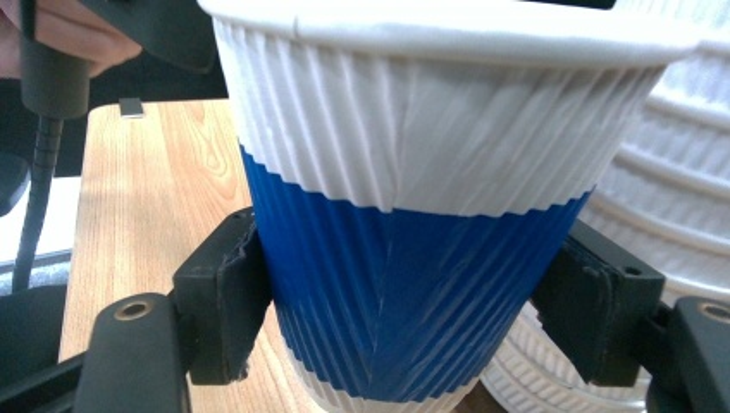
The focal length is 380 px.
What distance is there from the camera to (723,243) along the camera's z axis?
9.6 centimetres

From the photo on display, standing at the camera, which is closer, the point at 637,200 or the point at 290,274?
the point at 290,274

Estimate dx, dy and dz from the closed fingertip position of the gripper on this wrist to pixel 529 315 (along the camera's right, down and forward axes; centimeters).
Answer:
(5.2, 3.4, 2.6)

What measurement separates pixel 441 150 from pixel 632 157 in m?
0.083

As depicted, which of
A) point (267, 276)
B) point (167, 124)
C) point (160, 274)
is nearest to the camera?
point (267, 276)

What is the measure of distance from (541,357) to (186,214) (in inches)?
9.29

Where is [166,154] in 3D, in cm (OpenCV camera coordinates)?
(-17.6, -4.6, 33.1)

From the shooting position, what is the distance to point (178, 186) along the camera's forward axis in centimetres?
29.2

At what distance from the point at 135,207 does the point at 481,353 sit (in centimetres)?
26.8

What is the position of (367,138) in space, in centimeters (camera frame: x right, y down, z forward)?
(0.0, -0.8, 4.6)

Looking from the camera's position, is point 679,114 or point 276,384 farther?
point 276,384

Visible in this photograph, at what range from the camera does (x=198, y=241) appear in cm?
24.3

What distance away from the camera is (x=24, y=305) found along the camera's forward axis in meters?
0.270

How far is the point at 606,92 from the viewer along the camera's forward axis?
4.5 cm

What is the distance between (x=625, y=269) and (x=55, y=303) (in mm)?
348

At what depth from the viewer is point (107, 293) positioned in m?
0.202

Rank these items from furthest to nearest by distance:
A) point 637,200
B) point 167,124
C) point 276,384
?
point 167,124, point 276,384, point 637,200

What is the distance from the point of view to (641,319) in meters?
0.067

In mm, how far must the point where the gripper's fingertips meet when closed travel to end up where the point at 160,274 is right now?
168

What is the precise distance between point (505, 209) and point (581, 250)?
0.035 m

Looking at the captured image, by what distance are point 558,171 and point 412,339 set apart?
0.036 meters

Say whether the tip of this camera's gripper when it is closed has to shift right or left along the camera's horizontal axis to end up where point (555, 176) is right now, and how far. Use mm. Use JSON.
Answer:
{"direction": "right", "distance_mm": 18}

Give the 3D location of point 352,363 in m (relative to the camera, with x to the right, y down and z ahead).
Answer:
(-0.002, 0.029, 0.070)

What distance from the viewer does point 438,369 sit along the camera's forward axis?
7.1 centimetres

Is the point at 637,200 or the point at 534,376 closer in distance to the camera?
the point at 637,200

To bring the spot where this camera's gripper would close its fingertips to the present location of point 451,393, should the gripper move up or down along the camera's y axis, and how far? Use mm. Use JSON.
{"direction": "down", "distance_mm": 32}

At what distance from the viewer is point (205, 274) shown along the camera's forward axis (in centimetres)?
6.4
